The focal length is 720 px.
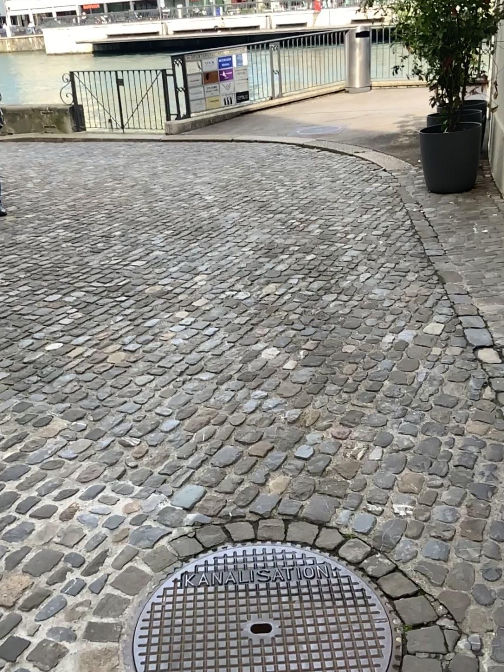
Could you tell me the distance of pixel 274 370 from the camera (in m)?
3.43

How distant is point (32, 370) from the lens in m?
3.55

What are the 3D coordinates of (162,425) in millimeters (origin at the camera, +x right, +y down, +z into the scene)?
(-370, 370, 2979)

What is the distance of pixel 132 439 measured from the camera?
9.47 feet

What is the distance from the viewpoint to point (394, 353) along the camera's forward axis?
3.54 meters

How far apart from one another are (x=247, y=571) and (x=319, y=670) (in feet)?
1.36

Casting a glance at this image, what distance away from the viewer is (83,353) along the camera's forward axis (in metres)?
3.71

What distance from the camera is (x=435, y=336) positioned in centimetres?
371

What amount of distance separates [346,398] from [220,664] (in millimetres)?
1504

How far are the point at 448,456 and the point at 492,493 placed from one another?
262mm

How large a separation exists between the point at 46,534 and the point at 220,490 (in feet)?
1.98

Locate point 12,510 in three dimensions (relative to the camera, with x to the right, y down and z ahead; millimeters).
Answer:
(-828, 604, 2477)

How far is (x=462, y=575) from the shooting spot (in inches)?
82.2

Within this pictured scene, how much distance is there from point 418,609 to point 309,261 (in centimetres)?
323

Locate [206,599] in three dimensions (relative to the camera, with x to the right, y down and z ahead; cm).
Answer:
(-13, 75, 205)

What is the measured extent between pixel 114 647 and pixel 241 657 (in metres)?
0.34

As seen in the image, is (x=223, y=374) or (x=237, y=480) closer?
(x=237, y=480)

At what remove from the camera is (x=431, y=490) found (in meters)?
2.49

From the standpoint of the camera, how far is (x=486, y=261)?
15.6 ft
